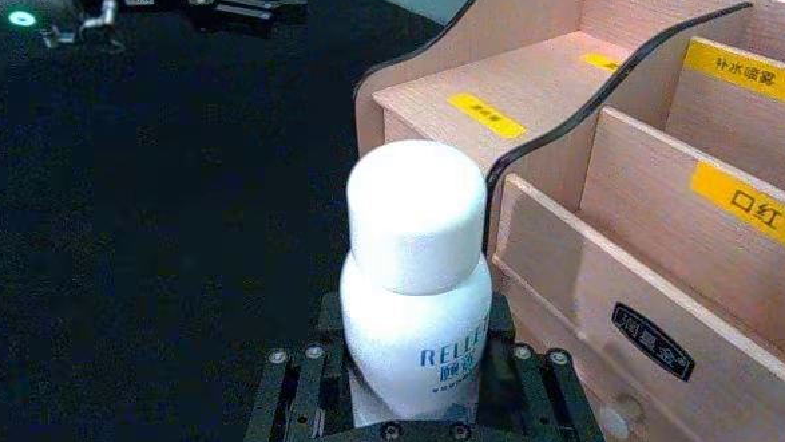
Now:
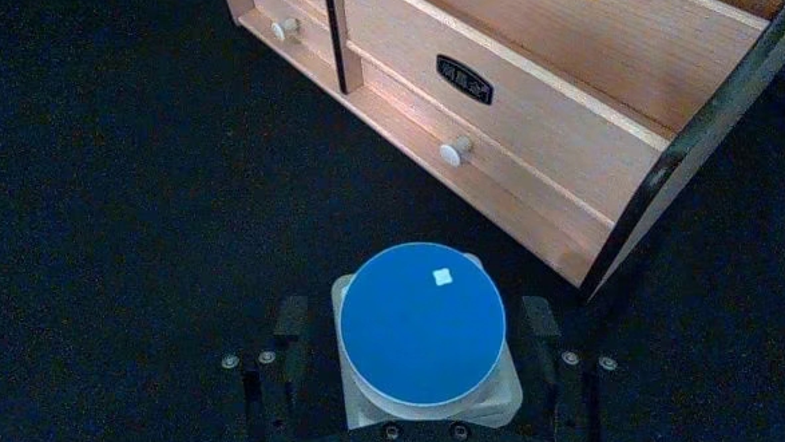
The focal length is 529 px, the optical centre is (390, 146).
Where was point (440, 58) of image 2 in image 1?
[621, 308]
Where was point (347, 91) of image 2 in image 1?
hidden
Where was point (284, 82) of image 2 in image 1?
hidden
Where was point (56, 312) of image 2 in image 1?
out of view
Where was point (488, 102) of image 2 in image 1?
[685, 378]
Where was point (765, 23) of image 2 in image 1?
out of view
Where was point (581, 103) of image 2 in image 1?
out of view
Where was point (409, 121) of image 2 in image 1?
hidden
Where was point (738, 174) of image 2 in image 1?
out of view
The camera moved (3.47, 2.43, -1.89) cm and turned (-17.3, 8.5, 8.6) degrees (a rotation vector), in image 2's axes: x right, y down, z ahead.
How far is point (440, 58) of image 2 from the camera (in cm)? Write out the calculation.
Match in image 1: (621, 308)
Lens distortion: small
With the camera's turn undone = (621, 308) rotated by (17.3, -8.5, -8.6) degrees = (534, 113)
Shift in x = 534 - 440 = 94 px
Pixels from centre = 534 - 390 = 144 px
Depth = (focal length * move right - pixels from centre * move ahead) / shift = (529 * 3.47 - 144 * (-1.89)) / 94 = (1835.63 - (-272.16)) / 94 = 2107.79 / 94 = 22.4 cm
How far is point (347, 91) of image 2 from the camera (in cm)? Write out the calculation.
Match in image 1: hidden, so can't triangulate
Depth by eye: about 29.7 cm
